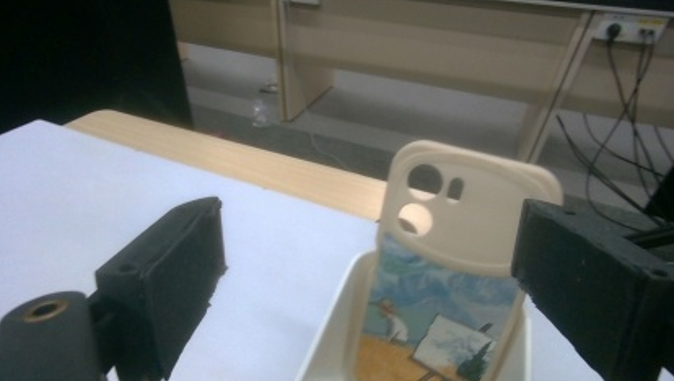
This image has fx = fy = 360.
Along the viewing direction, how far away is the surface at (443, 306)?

Roughly 19 centimetres.

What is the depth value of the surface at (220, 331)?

Roughly 27 centimetres.

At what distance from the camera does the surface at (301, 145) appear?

Roughly 175 centimetres.

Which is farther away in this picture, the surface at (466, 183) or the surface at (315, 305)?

The surface at (315, 305).

